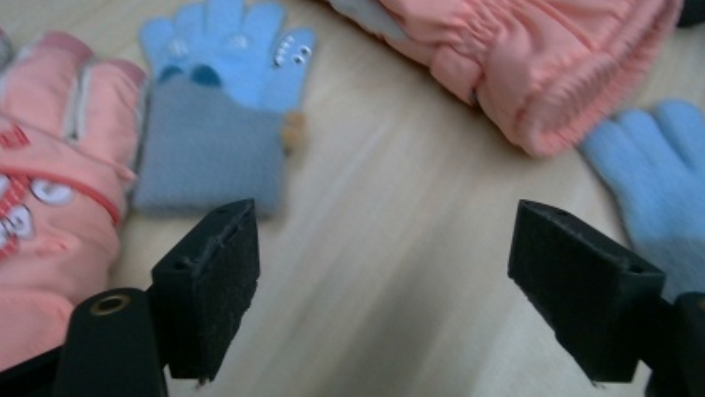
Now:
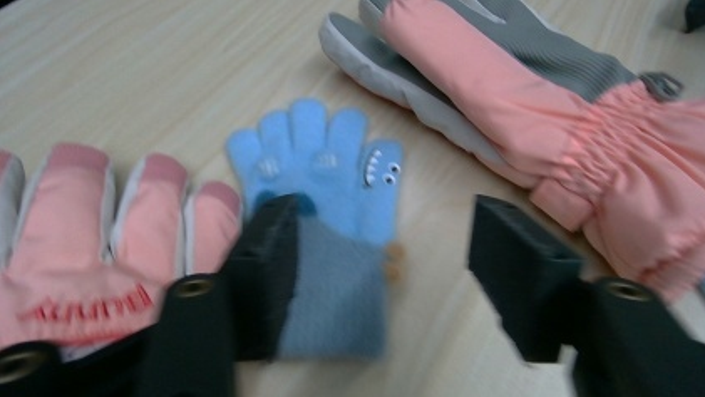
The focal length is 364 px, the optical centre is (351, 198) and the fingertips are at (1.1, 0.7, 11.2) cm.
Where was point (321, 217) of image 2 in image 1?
[226, 90]
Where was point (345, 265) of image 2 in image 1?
[244, 130]
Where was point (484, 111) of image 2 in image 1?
out of view
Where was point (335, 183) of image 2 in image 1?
[244, 62]
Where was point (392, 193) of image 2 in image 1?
[300, 72]
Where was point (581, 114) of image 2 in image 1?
out of view
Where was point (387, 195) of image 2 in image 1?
[295, 73]
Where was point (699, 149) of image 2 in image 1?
[568, 2]
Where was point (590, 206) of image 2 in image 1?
[478, 67]
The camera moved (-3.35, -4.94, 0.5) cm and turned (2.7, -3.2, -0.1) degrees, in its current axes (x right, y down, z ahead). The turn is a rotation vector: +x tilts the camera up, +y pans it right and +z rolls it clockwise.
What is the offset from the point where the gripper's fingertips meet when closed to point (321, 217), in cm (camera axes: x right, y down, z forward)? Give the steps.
Match in image 1: (226, 90)
Lens distortion: small
Without the rotation = (226, 90) rotated by (-2.7, 3.2, 0.1) degrees = (250, 110)
Shift in y = 110 - 217 = -107 px
Pixels from centre = 110 - 198 = -88 px
Depth = (focal length * move down - pixels from centre * move ahead) / shift = (364 * (-4.94) - (-88) * 0.5) / (-107) = (-1798.16 - (-44)) / (-107) = -1754.16 / (-107) = 16.4 cm
Right of the camera = (x - centre x) * depth / focal length = (321 - 351) * 16.4 / 364 = -1.4 cm
Down from the camera = (y - centre y) * depth / focal length = (217 - 198) * 16.4 / 364 = 0.9 cm
Offset = (right, down, depth) - fingertips = (-1.4, 0.9, 16.4) - (1.1, 0.7, 11.2) = (-2.5, 0.2, 5.2) cm
Is that point where the fingertips would close? no
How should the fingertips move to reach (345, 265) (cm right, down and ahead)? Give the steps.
Match in image 1: (244, 130)
Lens distortion: small
Without the rotation = (244, 130) rotated by (-2.7, 3.2, 0.1) degrees = (267, 148)
Shift in y = 148 - 265 = -117 px
Pixels from centre = 148 - 198 = -50 px
Depth = (focal length * move down - pixels from centre * move ahead) / shift = (364 * (-4.94) - (-50) * 0.5) / (-117) = (-1798.16 - (-25)) / (-117) = -1773.16 / (-117) = 15.2 cm
Right of the camera = (x - centre x) * depth / focal length = (345 - 351) * 15.2 / 364 = -0.3 cm
Down from the camera = (y - centre y) * depth / focal length = (265 - 198) * 15.2 / 364 = 2.8 cm
Offset = (right, down, depth) - fingertips = (-0.3, 2.8, 15.2) - (1.1, 0.7, 11.2) = (-1.4, 2.1, 4.0) cm
Is that point where the fingertips would close? no
